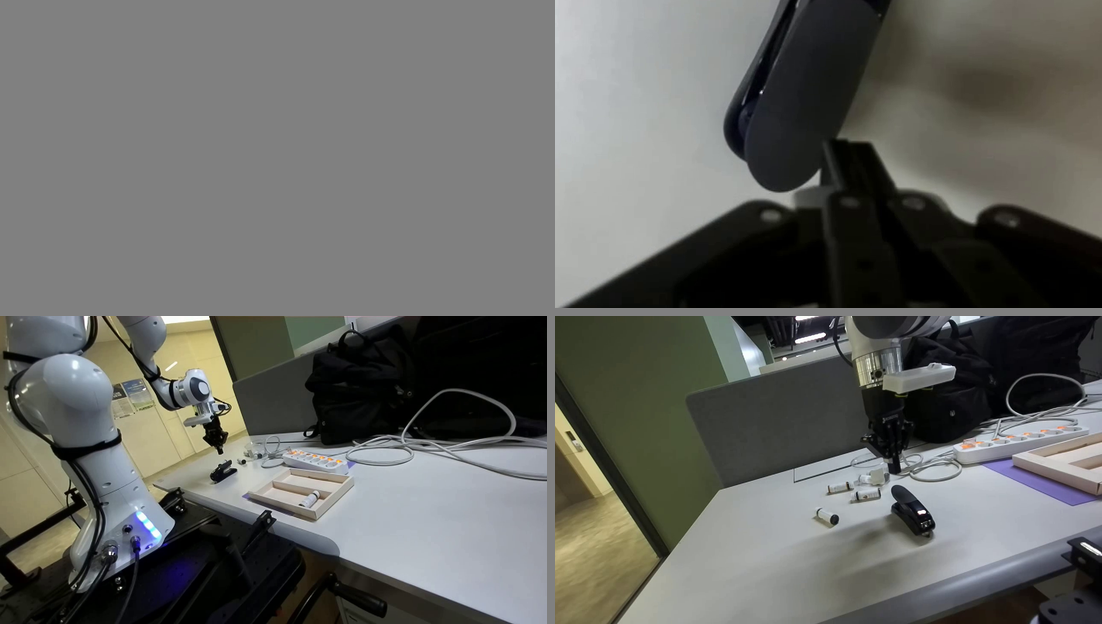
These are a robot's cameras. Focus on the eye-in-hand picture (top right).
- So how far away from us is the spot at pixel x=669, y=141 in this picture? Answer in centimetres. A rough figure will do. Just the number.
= 27
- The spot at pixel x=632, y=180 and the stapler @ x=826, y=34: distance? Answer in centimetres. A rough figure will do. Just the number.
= 13
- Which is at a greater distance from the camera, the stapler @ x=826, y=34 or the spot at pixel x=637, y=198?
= spot at pixel x=637, y=198
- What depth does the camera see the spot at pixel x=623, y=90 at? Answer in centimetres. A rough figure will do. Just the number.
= 26
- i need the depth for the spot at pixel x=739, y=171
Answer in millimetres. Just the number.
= 284
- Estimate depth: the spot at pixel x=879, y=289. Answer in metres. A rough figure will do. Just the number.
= 0.09
